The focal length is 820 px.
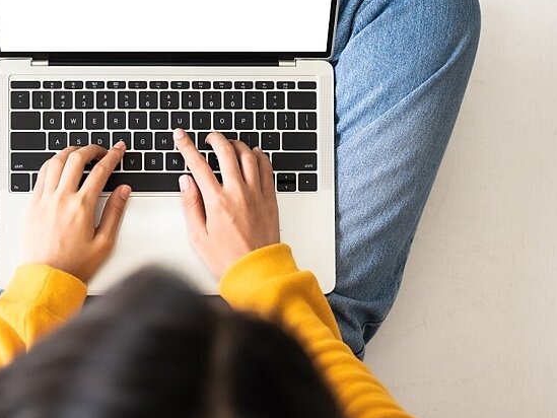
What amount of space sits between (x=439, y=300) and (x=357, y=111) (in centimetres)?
29

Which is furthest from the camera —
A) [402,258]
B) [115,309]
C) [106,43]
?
[402,258]

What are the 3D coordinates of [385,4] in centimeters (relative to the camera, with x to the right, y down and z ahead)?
(11, -21, 87)

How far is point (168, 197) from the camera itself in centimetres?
80

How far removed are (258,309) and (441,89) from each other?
291 millimetres

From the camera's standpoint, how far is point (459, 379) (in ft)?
3.28

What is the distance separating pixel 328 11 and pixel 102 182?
0.27 metres

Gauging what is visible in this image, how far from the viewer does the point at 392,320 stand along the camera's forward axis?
1.00 meters

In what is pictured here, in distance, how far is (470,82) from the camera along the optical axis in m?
1.01

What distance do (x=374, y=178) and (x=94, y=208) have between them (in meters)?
0.28

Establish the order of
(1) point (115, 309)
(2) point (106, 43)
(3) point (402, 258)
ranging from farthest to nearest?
(3) point (402, 258) → (2) point (106, 43) → (1) point (115, 309)

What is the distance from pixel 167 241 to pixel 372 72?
267 mm

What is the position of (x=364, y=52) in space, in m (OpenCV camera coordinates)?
(0.09, -0.16, 0.84)

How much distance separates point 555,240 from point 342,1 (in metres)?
0.38

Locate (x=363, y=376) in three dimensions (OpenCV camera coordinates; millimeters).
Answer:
(71, 142, 719)

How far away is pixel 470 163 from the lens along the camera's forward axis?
1006 millimetres

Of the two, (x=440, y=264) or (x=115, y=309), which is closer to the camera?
(x=115, y=309)

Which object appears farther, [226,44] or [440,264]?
[440,264]

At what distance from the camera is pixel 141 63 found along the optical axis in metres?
0.78

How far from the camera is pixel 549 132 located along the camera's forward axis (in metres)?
1.02

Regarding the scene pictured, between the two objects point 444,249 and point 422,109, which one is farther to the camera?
point 444,249

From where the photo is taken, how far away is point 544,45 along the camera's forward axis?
3.37ft

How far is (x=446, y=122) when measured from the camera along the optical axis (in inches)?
33.9
